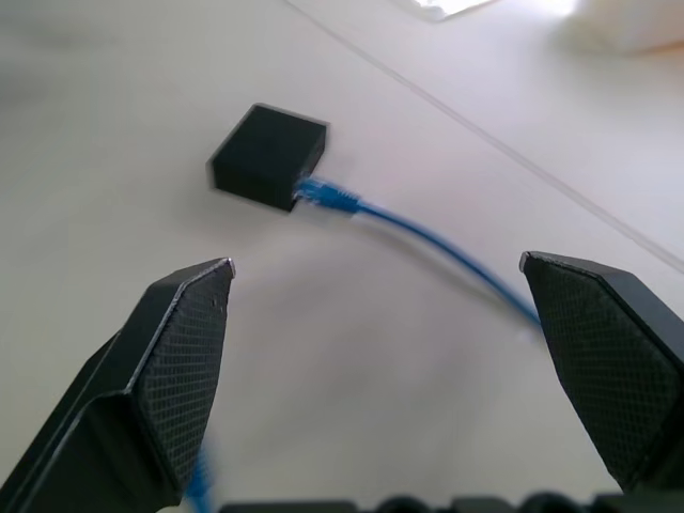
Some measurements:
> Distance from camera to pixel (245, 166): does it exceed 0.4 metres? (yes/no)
no
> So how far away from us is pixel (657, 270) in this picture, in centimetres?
Estimated at 22.9 centimetres.
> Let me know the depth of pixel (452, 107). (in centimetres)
About 29.8 centimetres.
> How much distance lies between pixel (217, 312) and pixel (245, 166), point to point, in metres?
Just about 0.136 metres.
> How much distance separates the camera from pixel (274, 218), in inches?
Depth: 8.4 inches.
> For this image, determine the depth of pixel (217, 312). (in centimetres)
Approximately 8.9 centimetres.
